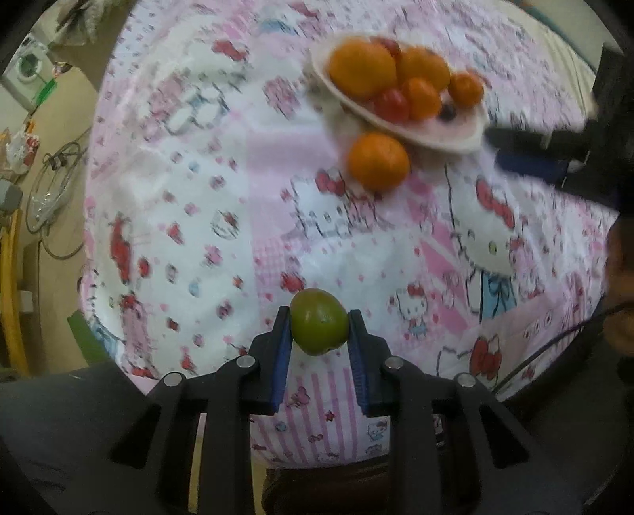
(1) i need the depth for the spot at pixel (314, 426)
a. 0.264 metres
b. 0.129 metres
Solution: b
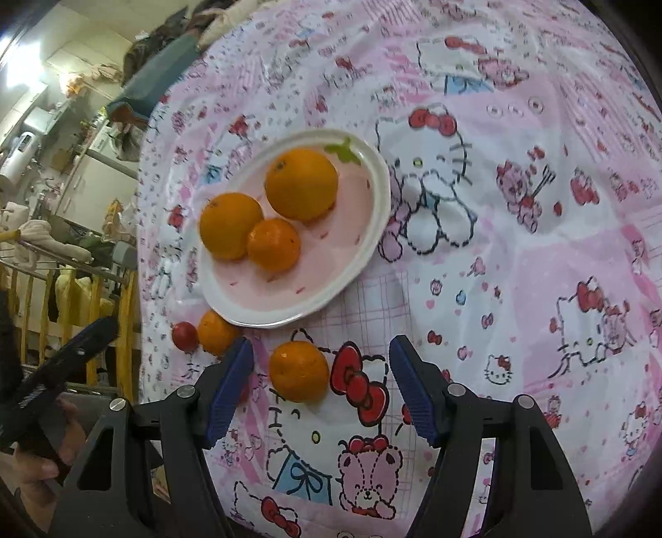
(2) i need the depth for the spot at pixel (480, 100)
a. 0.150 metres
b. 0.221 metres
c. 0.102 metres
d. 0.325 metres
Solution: a
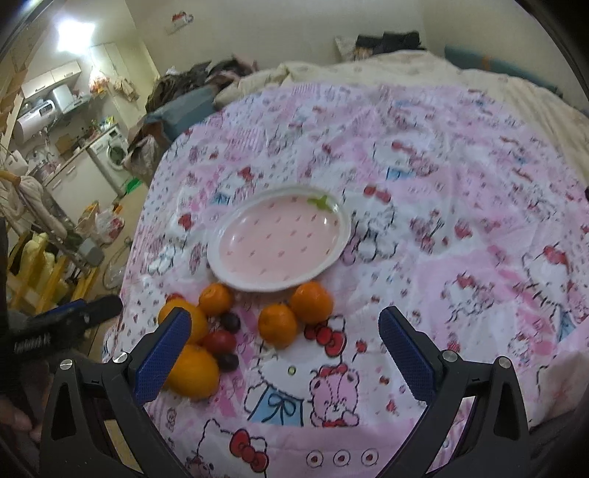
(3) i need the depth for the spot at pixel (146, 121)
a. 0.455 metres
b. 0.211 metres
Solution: a
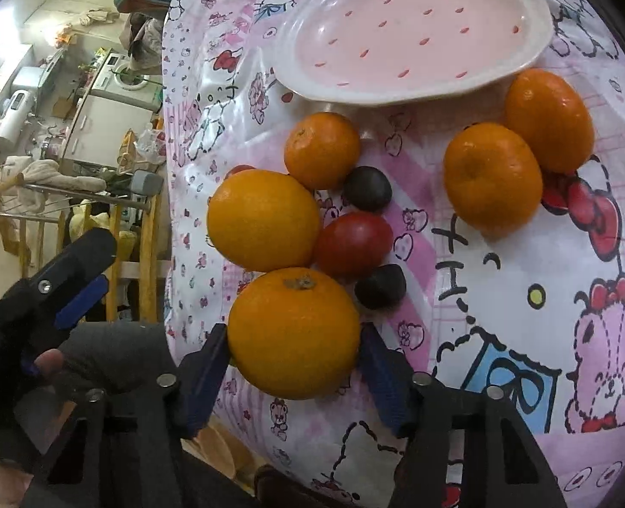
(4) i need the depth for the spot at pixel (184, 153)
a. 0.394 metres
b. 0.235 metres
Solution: b
